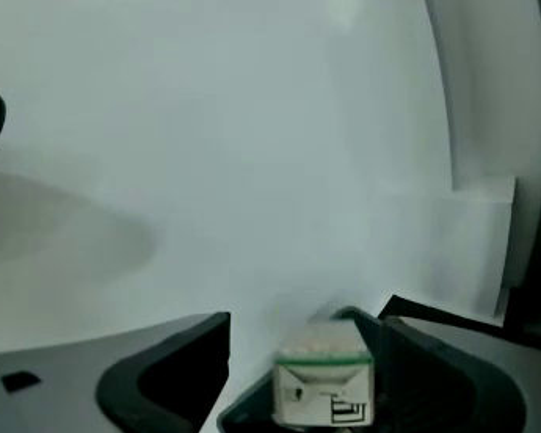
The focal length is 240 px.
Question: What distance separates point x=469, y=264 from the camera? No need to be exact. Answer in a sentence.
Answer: From where the picture was taken, point x=469, y=264 is about 34 centimeters away.

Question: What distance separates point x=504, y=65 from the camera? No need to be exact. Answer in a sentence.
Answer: From where the picture was taken, point x=504, y=65 is about 22 centimeters away.

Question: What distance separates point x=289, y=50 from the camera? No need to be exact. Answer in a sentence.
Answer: From where the picture was taken, point x=289, y=50 is about 29 centimeters away.

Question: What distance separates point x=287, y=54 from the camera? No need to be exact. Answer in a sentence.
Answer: From where the picture was taken, point x=287, y=54 is about 29 centimeters away.

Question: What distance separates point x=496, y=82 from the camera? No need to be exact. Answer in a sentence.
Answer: From where the picture was taken, point x=496, y=82 is about 24 centimeters away.

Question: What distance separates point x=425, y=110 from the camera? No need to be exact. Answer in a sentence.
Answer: From where the picture was taken, point x=425, y=110 is about 30 centimeters away.

